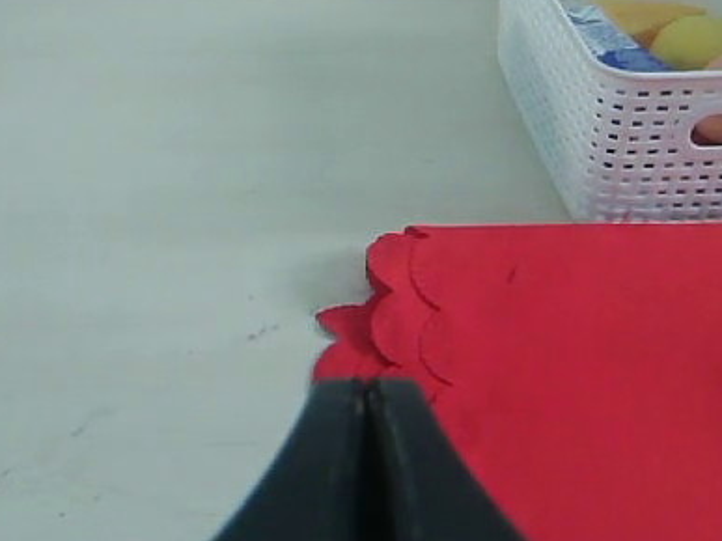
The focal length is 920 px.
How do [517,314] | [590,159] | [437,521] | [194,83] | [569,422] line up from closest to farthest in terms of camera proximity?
[437,521] < [569,422] < [517,314] < [590,159] < [194,83]

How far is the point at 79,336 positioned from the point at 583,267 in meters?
0.212

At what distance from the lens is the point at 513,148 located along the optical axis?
0.489m

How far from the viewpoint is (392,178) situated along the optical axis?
1.530 feet

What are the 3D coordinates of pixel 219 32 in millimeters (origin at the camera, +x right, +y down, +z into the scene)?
(-93, -156, 594)

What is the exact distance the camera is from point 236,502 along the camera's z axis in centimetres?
31.7

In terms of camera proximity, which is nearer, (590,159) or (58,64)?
(590,159)

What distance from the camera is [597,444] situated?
1.084 ft

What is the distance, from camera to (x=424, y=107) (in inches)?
20.53

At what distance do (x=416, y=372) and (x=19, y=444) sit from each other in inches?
5.75

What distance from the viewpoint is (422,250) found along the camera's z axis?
0.399 meters

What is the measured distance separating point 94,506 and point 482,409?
13.9 cm

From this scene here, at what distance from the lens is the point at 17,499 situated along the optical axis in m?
0.318

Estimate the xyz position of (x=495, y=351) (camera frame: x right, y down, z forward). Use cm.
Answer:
(5.3, 3.2, 36.2)

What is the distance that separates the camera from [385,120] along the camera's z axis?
51.0 centimetres

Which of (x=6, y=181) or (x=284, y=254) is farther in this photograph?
(x=6, y=181)

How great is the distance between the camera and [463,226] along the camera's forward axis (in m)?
0.435

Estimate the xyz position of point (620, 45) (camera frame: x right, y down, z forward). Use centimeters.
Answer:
(13.4, -11.6, 46.7)

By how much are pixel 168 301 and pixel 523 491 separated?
168 millimetres

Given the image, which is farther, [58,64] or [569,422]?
[58,64]

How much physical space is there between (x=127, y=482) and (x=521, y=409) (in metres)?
0.142

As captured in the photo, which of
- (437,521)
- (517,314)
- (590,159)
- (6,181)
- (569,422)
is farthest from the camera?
(6,181)

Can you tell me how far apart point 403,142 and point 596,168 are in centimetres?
12.0
